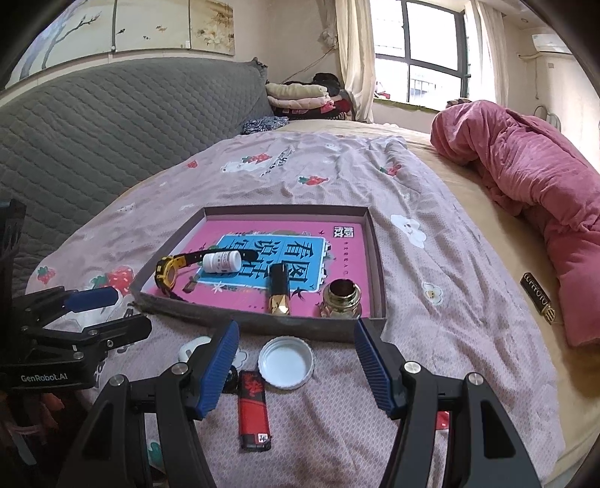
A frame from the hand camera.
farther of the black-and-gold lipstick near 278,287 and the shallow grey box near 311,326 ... The black-and-gold lipstick
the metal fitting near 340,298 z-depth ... 21 cm
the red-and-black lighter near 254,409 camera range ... 16 cm
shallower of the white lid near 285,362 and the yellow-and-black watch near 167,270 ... The white lid
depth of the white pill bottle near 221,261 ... 28 cm
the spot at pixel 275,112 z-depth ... 166 cm
